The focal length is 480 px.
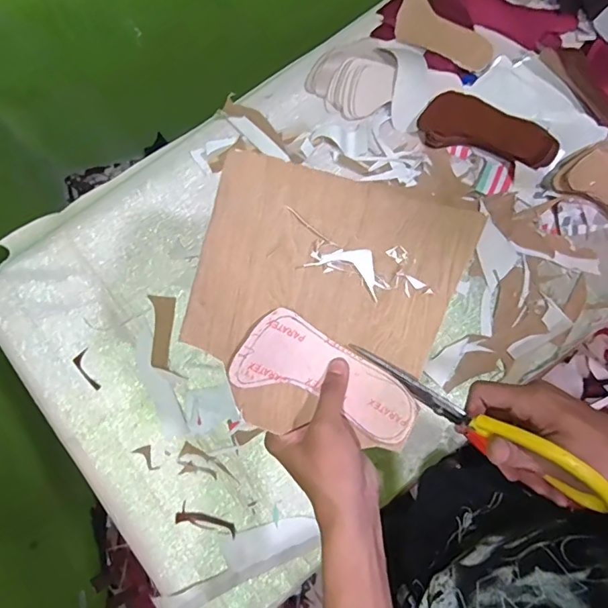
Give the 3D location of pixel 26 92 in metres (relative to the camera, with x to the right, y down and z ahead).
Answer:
(-0.691, -0.525, 1.205)

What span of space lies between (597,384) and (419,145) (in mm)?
1059

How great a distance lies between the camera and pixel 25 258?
0.714 metres

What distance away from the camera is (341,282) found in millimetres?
417

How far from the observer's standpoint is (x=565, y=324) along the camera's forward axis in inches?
26.46

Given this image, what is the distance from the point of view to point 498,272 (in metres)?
0.694

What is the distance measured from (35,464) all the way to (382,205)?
1.052m

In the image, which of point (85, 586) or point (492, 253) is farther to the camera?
point (85, 586)

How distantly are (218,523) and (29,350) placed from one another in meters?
0.354

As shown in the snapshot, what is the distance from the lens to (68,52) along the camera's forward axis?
1137 mm

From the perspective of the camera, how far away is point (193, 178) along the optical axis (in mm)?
743

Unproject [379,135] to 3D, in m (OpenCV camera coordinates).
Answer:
(0.116, -0.258, 0.741)

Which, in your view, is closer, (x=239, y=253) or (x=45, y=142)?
(x=239, y=253)

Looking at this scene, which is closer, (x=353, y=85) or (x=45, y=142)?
(x=353, y=85)

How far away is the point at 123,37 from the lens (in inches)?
48.05

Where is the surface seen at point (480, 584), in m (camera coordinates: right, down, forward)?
(0.127, 0.201, 0.348)

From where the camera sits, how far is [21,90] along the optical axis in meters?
1.190

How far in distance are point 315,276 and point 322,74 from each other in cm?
48.2

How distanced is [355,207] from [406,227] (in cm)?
4.7

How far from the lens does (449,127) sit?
0.718 meters

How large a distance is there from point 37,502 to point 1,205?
674mm

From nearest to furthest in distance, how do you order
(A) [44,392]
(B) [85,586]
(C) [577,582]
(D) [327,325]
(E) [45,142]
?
(C) [577,582] → (D) [327,325] → (A) [44,392] → (B) [85,586] → (E) [45,142]

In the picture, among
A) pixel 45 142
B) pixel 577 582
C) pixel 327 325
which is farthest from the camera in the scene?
pixel 45 142
